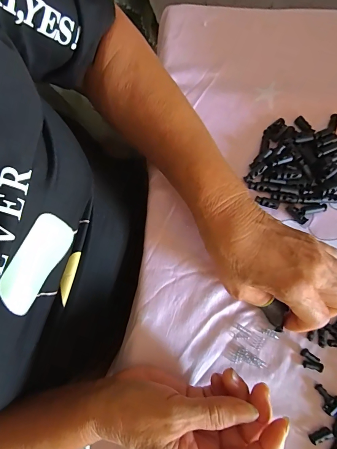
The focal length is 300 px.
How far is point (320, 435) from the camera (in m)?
0.26
